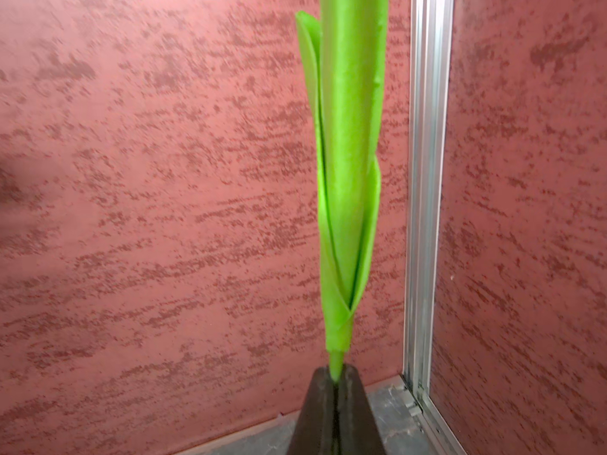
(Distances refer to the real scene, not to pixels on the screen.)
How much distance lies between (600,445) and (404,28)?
16.56 inches

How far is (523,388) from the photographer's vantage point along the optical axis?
28.6cm

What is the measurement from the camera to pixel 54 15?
25.9cm

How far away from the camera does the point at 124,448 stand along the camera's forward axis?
432 millimetres

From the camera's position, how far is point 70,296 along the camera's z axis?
1.129 feet

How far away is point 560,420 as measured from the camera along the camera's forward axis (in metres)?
0.250

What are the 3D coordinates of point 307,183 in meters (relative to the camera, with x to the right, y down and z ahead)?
(0.007, -0.051, 0.357)

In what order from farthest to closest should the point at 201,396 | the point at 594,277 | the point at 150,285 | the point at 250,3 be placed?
the point at 201,396 → the point at 150,285 → the point at 250,3 → the point at 594,277

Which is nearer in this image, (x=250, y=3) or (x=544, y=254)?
(x=544, y=254)

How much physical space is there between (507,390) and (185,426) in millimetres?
432

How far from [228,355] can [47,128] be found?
31.1 centimetres

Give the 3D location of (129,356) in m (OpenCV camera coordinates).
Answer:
(-0.212, 0.149, 0.386)

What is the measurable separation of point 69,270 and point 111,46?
0.710 ft

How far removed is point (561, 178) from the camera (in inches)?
8.37

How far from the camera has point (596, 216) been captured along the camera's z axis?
19.2 centimetres

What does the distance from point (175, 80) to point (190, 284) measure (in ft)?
0.700

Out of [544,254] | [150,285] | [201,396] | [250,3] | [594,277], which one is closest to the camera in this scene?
[594,277]

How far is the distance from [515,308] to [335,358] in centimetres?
28.9

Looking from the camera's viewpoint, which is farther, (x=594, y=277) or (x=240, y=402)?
(x=240, y=402)

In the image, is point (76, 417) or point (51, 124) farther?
point (76, 417)

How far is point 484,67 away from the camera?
26.8cm

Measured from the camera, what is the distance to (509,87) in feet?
0.805

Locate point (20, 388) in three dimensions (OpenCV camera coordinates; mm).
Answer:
(-320, 172, 370)
